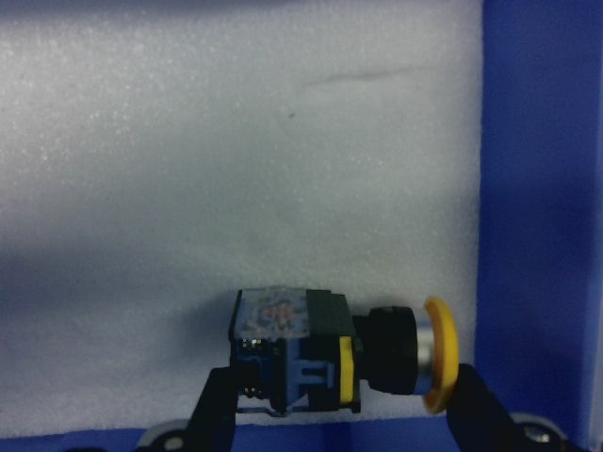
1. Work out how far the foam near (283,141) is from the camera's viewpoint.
16 cm
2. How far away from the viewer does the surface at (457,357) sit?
14 cm
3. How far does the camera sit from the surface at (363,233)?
16 cm
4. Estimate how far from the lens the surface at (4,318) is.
17 cm
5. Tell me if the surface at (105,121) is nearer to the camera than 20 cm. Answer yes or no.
yes
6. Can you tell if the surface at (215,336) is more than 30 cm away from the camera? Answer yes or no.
no
